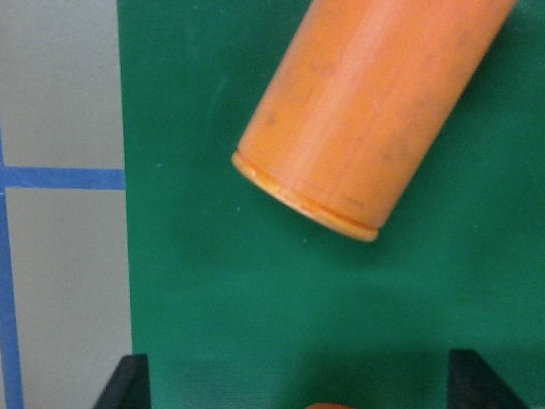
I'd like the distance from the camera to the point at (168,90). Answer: The depth is 15 cm.
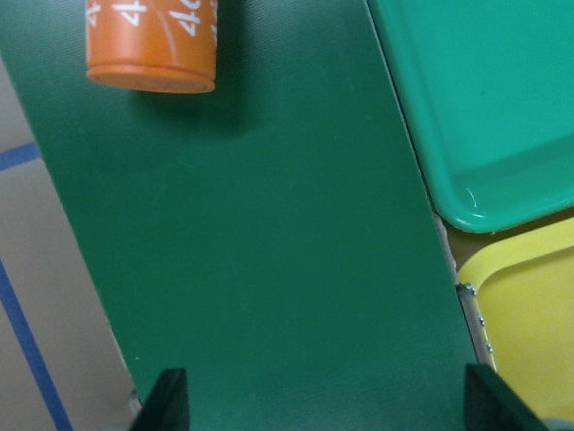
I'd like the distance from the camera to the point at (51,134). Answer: The depth is 19 cm.
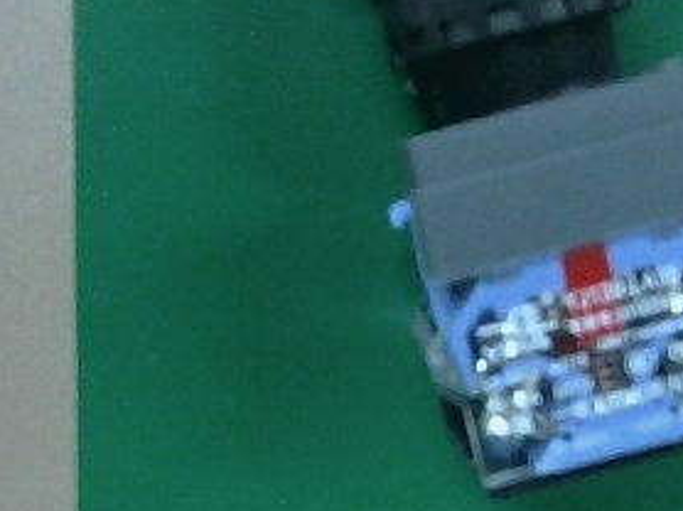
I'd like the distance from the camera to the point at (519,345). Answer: The depth is 14 cm.
